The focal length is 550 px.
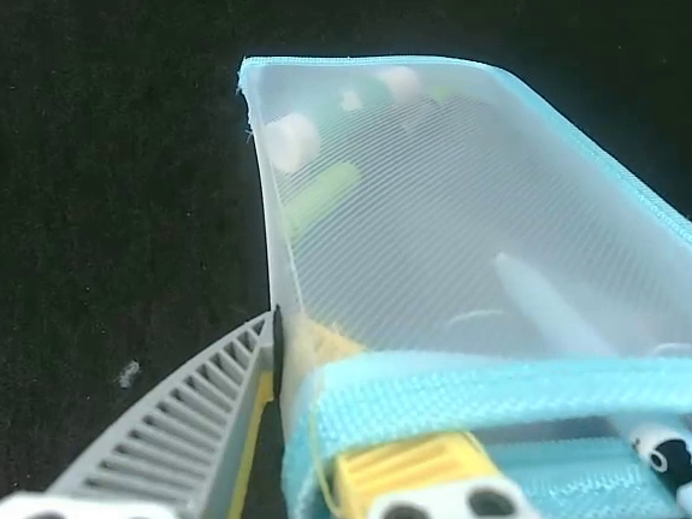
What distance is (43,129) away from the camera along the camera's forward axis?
0.863ft

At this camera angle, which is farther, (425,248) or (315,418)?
(425,248)

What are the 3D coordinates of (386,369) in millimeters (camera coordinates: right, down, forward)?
(7, 20, 98)

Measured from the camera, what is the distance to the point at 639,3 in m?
0.295

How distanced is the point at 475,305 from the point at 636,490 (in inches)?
4.05

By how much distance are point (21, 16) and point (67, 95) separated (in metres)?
0.050

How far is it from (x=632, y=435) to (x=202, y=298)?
0.635 ft

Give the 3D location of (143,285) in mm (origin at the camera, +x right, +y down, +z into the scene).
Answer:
(-94, 12, 253)

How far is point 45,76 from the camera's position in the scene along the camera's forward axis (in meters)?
0.268

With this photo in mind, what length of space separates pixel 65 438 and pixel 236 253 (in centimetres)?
11.0

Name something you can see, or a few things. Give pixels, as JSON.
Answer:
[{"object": "zip band", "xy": [506, 391]}]

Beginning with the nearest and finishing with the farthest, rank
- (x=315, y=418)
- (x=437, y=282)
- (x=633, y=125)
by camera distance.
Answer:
(x=315, y=418) → (x=437, y=282) → (x=633, y=125)

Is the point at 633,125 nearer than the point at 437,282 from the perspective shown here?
No

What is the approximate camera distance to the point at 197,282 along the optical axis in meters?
0.258

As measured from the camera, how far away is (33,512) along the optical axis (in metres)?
0.070

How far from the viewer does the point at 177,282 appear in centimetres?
25.7

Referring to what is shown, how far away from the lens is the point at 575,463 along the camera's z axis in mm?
108

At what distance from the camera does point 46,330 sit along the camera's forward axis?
0.247 m
